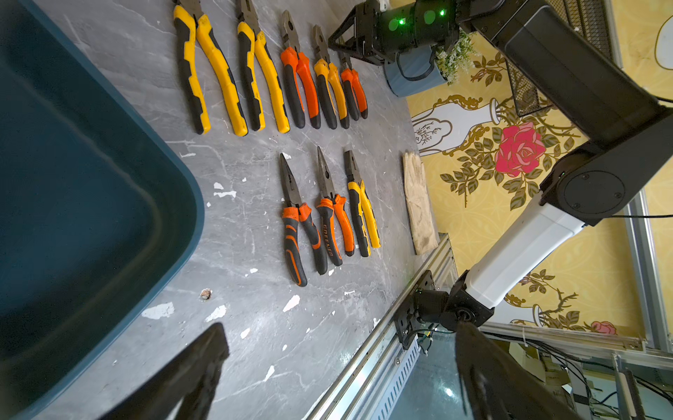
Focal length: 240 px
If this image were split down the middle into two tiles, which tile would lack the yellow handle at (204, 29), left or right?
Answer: Right.
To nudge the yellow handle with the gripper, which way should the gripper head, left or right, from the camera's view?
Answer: Left.
